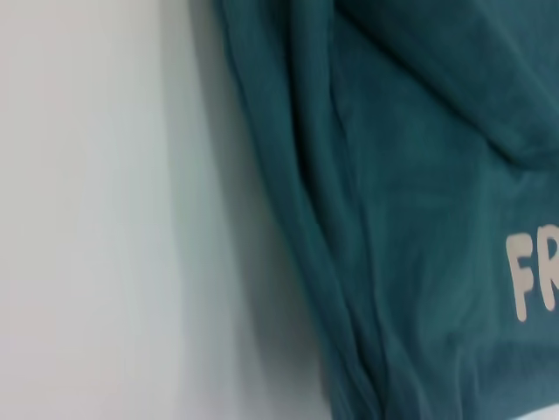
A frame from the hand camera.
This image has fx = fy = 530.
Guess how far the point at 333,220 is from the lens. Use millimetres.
247 mm or so.
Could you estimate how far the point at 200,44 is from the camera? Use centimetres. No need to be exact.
The depth is 23 cm.
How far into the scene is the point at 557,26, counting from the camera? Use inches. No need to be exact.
I'd say 15 in.
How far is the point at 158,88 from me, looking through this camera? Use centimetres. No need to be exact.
It's about 22 cm away.
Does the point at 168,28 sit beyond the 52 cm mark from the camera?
no
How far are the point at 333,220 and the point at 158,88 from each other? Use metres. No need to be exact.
~0.10 m
